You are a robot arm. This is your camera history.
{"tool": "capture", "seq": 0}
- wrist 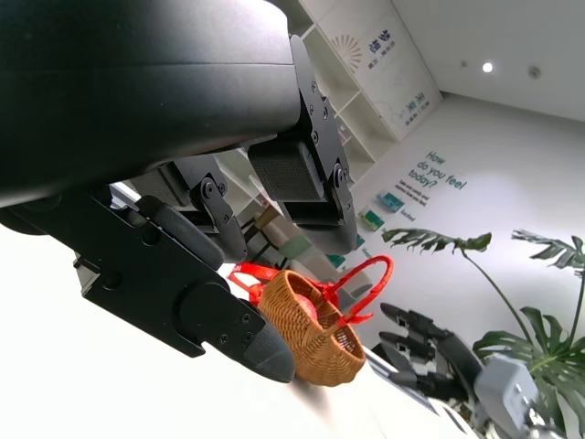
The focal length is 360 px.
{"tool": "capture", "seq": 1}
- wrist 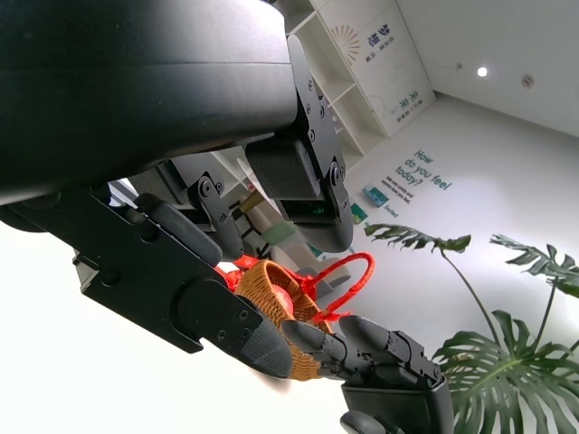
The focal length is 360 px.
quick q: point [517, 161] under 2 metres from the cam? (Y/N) N
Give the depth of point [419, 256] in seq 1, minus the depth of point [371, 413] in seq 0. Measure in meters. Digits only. 2.39
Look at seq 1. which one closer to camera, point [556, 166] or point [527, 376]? point [527, 376]
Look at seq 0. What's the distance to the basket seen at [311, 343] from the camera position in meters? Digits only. 0.47
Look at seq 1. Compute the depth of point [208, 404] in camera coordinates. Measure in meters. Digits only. 0.35
